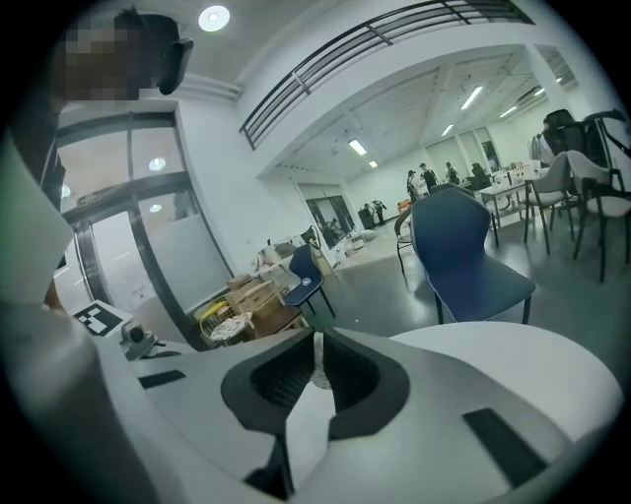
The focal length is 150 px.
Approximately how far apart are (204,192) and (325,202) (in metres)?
5.078

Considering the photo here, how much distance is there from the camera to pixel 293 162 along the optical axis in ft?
14.790

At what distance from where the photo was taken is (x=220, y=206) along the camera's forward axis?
2762 mm

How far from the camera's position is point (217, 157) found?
9.271 ft

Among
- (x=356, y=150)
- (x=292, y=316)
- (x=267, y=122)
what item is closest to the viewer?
(x=292, y=316)

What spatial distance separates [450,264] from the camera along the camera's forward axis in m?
0.839

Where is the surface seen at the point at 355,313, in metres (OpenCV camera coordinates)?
(0.529, 0.893, 2.031)

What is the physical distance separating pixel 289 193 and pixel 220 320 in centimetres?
402.0

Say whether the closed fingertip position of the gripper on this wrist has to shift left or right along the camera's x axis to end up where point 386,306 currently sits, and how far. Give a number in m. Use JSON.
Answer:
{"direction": "right", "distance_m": 0.925}

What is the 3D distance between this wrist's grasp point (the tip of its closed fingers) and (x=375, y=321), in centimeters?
192.0

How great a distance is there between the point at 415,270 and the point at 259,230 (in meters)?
3.389

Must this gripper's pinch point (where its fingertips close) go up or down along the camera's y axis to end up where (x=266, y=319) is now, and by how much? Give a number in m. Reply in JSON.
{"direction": "down", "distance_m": 0.776}

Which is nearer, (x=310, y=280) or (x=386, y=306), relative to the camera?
(x=386, y=306)

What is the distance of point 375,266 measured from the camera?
3284mm

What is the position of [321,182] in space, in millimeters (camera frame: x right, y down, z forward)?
(141, -3179, 6427)

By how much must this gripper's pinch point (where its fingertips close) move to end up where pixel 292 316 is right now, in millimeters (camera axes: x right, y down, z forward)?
(-271, 625, 1369)

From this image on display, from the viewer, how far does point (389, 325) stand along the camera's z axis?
1.510 metres

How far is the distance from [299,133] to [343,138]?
204.7cm

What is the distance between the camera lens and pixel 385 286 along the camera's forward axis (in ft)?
7.519

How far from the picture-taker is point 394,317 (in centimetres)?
158.6

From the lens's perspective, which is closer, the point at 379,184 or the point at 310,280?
the point at 310,280

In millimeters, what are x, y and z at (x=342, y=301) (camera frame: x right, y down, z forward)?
(417, 874, 2515)

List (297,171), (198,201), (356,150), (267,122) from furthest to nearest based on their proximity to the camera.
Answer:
(297,171)
(356,150)
(267,122)
(198,201)

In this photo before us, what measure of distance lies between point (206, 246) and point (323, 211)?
4798 millimetres

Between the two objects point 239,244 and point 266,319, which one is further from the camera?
point 239,244

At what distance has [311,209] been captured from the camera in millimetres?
5740

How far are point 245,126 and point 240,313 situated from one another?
4.940 meters
